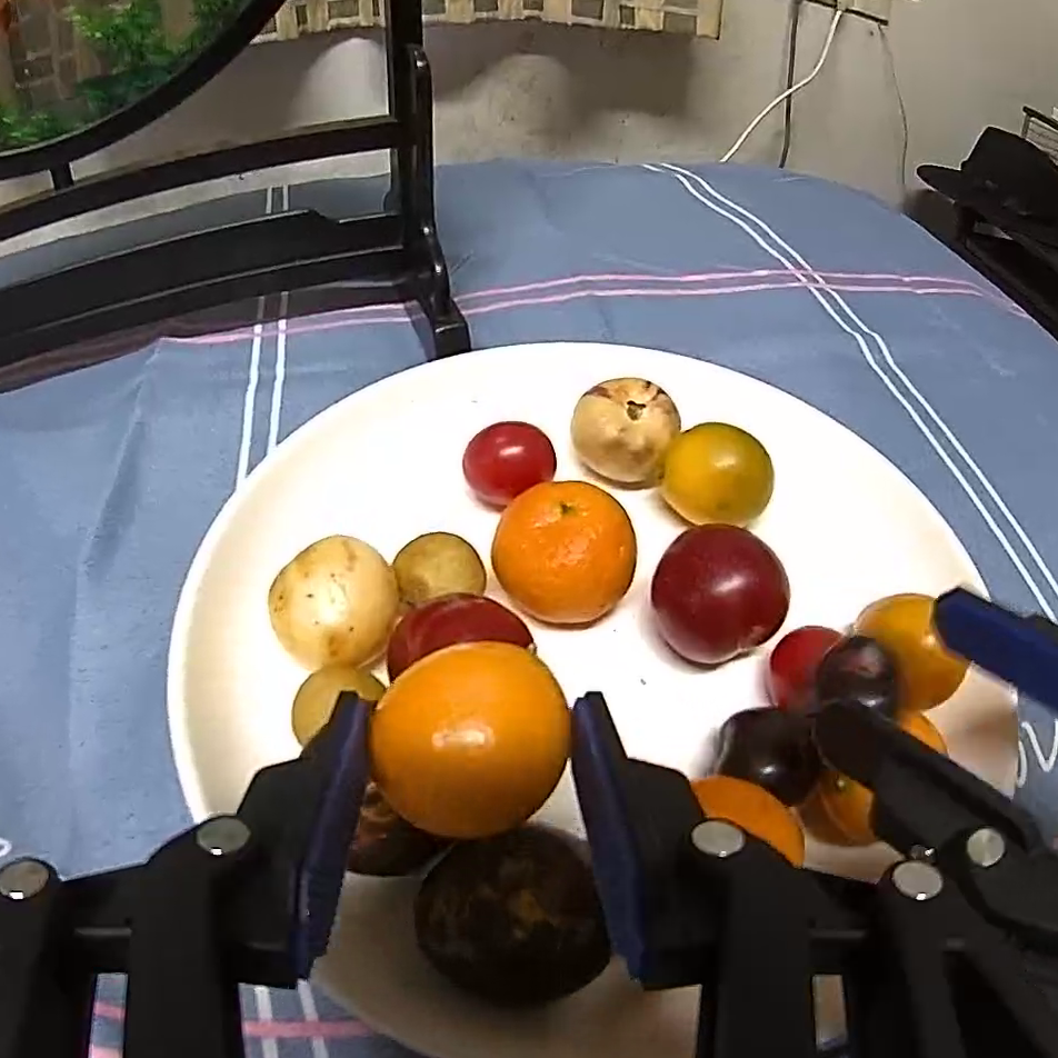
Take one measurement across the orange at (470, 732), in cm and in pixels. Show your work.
Physical size ≈ 3.4 cm
Opposite edges: (463, 644), (479, 837)
Size in pixels = √((479 − 463)² + (837 − 644)²) = 194 px
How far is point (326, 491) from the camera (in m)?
0.23
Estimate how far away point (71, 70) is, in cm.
21.4
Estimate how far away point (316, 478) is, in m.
0.23
